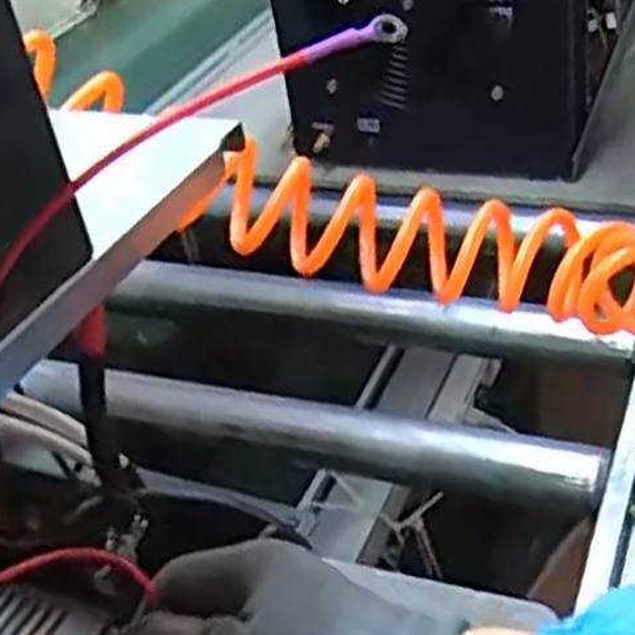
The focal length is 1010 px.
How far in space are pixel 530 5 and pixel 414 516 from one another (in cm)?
48.4

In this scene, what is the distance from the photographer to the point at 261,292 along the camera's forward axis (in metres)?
0.89

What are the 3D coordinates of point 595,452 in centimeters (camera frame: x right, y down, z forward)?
(18.9, 9.2, 68.9)

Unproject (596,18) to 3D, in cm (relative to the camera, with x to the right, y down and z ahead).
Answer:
(28.0, -29.9, 98.0)

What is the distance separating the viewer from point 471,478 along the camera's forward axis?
0.72 m

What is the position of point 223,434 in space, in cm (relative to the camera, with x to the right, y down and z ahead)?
(-7.0, 8.7, 78.7)

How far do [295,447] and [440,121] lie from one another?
1.141 ft

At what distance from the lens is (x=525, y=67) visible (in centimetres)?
88.7

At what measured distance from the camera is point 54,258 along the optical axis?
339 mm

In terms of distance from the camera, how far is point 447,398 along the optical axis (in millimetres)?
1057

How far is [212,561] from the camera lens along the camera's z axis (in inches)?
16.89

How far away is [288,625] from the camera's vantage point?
39.2 centimetres

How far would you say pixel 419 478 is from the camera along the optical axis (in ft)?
2.42

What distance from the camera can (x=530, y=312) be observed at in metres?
0.81

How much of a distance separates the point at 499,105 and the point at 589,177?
0.11m

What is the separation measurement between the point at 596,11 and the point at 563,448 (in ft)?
1.64
